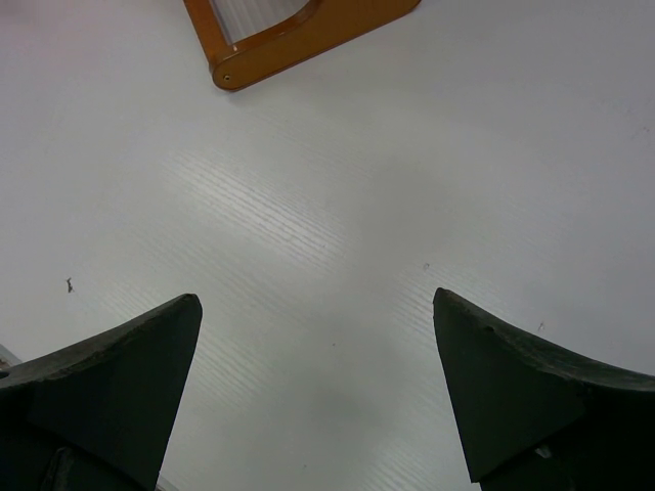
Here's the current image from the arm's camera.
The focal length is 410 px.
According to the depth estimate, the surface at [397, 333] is two hundred ninety-seven millimetres from the camera.
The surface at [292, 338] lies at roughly three hundred five millimetres from the camera.
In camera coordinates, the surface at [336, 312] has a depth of three hundred five millimetres.
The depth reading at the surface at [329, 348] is three hundred one millimetres.
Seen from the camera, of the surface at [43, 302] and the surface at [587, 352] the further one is the surface at [43, 302].
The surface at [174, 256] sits three hundred twenty-eight millimetres from the camera.
